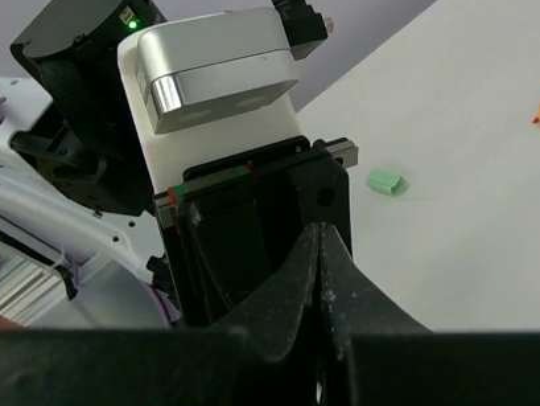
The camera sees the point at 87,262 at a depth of 83 centimetres.
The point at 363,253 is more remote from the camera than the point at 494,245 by 8 centimetres.
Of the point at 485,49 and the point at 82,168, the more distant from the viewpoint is the point at 485,49.
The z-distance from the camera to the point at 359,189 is 59 centimetres.
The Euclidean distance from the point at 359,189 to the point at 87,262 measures 46 centimetres.
